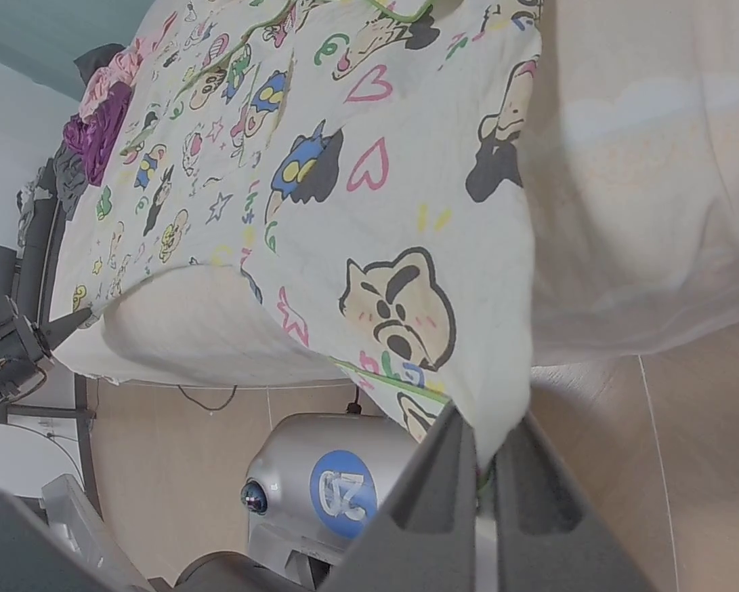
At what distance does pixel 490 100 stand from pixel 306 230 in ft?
0.320

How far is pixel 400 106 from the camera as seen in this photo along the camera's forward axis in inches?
5.21

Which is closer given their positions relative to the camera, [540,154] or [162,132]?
[540,154]

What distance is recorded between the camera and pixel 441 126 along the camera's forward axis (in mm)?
113

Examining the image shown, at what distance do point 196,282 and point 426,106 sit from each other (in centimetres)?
21.3

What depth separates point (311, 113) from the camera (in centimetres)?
17.7

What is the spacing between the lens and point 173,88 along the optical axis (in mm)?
402

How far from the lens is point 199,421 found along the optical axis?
1.142m

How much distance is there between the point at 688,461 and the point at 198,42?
2.974 feet

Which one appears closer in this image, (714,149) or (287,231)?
(714,149)

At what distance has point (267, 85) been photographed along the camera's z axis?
0.742 ft

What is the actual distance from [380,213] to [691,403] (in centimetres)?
51.9

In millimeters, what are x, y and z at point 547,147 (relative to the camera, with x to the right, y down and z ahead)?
(61, -51, 104)

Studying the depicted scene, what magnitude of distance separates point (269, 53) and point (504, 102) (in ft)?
0.743

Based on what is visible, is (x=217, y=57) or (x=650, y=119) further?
(x=217, y=57)

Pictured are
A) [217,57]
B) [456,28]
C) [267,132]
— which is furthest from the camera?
[217,57]

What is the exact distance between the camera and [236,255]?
21.2 cm

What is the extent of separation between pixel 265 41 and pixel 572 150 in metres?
0.264

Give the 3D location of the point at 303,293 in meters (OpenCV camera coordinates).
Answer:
(-0.029, 0.000, 0.158)

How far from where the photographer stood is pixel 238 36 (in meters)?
0.291

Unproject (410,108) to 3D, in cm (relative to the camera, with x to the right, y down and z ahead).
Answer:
(1.3, -7.5, 12.8)

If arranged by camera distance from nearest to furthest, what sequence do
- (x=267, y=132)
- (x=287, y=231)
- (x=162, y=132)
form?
(x=287, y=231)
(x=267, y=132)
(x=162, y=132)

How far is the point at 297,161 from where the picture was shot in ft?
0.585
